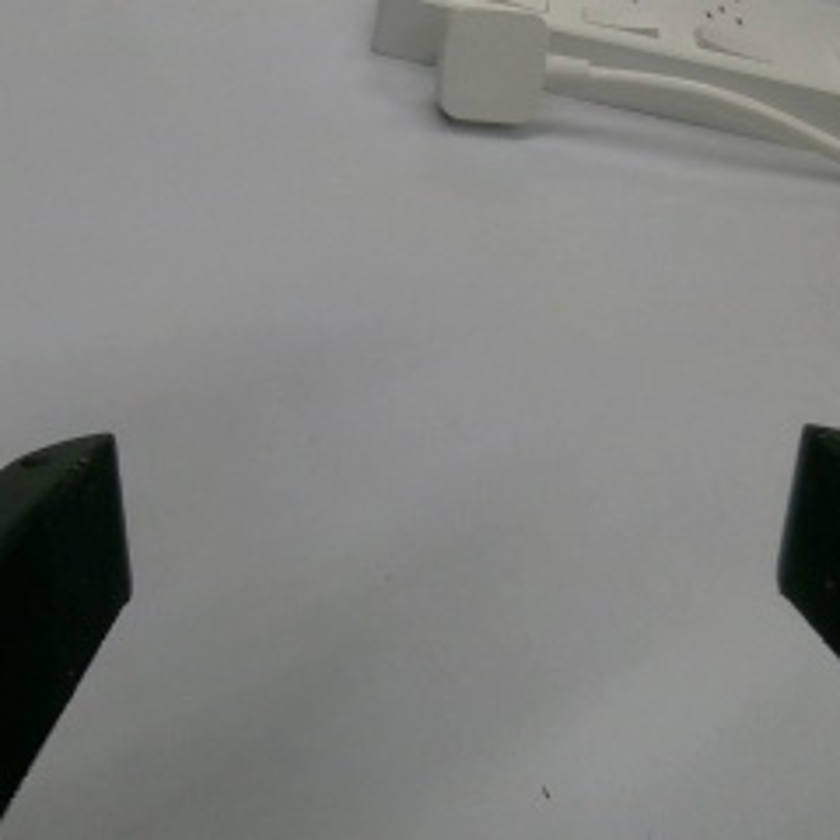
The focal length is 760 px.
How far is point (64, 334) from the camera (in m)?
0.194
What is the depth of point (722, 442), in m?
0.200
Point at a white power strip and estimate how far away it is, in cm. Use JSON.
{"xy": [757, 68], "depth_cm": 28.5}
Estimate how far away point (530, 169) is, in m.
0.267
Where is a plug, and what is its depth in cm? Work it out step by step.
Location: (495, 47)
Endpoints: (442, 59), (543, 72)
Apparent span = √((543 − 442)² + (72 − 59)²) = 102 px
Real span ≈ 3.6 cm
Distance from the camera = focal length × real span / apparent span = 760 × 3.6 / 102 = 26.8 cm
